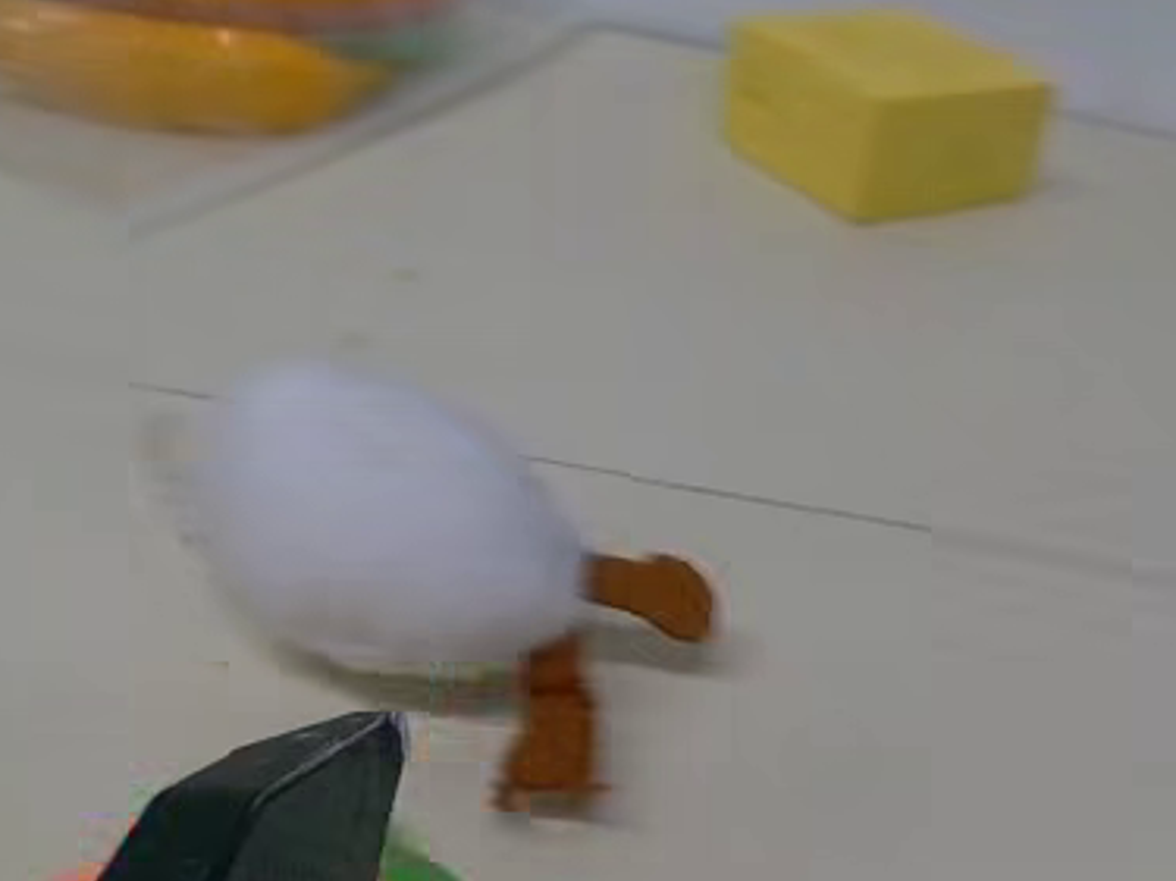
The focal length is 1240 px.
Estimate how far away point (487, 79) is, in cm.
54.0
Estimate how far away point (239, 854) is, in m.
0.07
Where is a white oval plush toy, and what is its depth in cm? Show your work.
Pixel: (371, 525)
Endpoints: (212, 408), (581, 674)
Size in the image = √((581 - 212)² + (674 - 408)²) = 455 px
Physical size ≈ 9.5 cm
Depth = focal length × physical size / size in the image = 1240 × 9.5 / 455 = 25.9 cm
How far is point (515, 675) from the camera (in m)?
0.26
